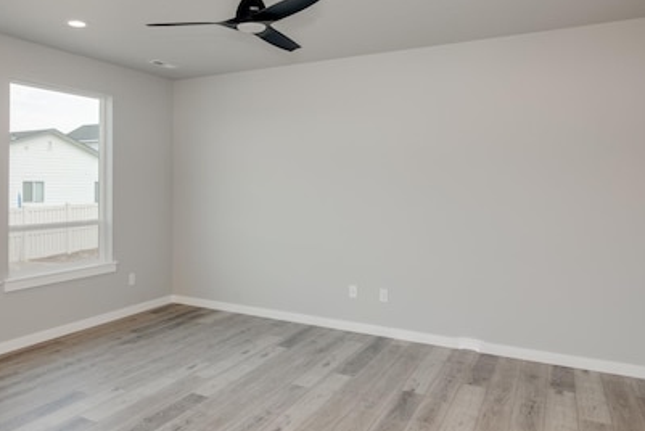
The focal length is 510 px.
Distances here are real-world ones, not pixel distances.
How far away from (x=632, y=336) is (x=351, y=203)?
242cm

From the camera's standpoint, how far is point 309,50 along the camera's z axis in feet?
15.3

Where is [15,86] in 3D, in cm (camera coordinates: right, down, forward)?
(-273, -114, 408)

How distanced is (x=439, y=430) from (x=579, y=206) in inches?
86.4

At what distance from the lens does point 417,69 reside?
15.6 feet

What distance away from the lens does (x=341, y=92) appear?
5058 mm

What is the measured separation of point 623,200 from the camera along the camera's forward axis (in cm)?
423

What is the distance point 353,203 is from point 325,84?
1.24m

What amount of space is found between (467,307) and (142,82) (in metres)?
4.04

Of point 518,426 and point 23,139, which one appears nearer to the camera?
point 518,426

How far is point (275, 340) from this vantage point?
15.7 ft

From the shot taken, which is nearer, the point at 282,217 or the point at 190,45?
the point at 190,45

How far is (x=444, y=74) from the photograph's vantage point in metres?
4.67

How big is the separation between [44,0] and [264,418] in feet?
10.3

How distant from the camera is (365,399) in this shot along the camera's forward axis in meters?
3.63

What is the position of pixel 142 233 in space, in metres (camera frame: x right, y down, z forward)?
(-2.05, 0.21, 5.54)

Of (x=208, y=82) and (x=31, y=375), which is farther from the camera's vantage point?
(x=208, y=82)

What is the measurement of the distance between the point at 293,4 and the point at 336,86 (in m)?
2.43

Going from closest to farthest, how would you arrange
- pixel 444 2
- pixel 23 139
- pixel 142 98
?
1. pixel 444 2
2. pixel 23 139
3. pixel 142 98

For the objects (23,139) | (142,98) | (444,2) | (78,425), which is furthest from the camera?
(142,98)

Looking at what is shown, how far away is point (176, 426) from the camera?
306 centimetres

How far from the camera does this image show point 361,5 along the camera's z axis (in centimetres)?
350

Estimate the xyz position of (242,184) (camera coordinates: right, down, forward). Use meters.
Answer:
(-0.92, -0.36, 5.61)
